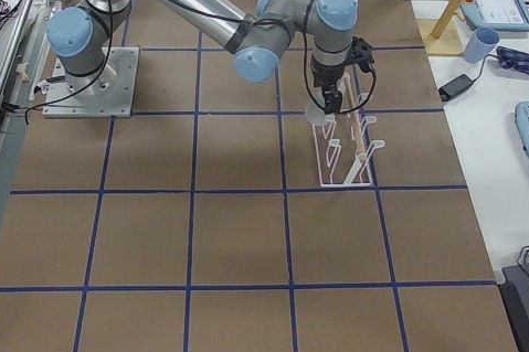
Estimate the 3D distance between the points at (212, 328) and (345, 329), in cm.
29.3
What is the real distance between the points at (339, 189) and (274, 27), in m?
0.499
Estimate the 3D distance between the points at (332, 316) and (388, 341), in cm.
12.5
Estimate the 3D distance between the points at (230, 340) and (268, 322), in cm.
9.3
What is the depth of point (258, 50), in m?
0.730
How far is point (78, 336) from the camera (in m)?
0.895
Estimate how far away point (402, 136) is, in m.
1.137
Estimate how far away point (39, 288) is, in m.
0.943
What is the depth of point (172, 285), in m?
0.948
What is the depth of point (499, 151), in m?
1.201
